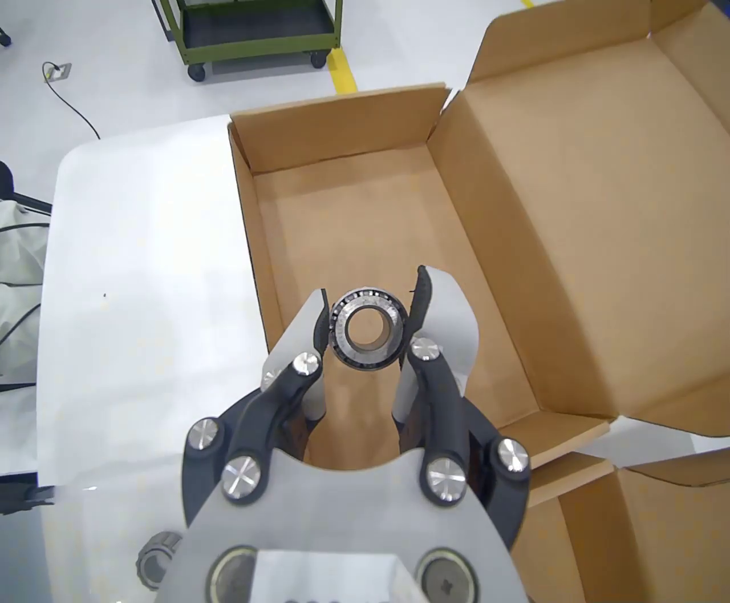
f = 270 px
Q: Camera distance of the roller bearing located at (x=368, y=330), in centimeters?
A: 24.3 centimeters
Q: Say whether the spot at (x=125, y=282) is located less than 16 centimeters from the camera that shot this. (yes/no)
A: no
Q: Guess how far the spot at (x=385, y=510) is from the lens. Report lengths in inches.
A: 2.1 inches
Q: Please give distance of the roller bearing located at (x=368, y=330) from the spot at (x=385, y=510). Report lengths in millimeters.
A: 191 millimeters
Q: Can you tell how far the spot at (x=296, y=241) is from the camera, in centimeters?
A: 26.5 centimeters
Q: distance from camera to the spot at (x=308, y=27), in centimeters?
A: 106.8 centimeters
